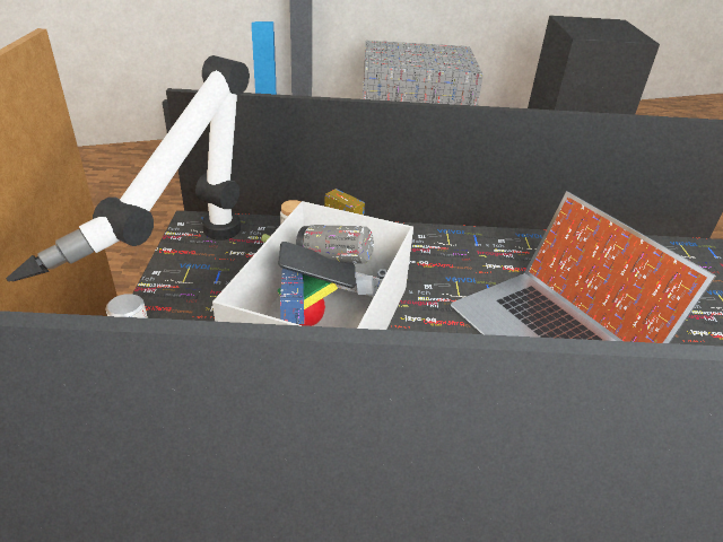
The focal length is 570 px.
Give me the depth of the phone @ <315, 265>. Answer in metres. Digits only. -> 1.12
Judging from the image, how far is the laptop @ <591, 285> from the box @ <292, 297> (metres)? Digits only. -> 0.66
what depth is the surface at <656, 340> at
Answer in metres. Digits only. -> 1.14
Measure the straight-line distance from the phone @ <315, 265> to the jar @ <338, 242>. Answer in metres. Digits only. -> 0.07
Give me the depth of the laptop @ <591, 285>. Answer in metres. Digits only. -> 1.24
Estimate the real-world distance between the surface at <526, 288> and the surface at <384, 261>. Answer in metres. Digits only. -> 0.34
